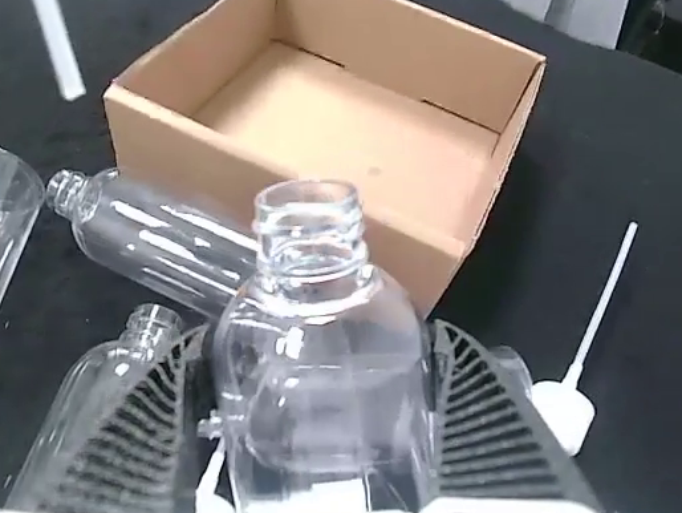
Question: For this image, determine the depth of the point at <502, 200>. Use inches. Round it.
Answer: 12 inches

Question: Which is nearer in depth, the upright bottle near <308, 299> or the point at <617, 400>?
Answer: The upright bottle near <308, 299>

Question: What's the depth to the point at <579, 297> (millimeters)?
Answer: 275 millimeters

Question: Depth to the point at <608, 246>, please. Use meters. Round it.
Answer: 0.30 meters

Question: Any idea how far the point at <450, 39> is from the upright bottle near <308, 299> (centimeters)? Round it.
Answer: 25 centimeters

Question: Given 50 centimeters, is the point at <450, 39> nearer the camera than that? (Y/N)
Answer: Y

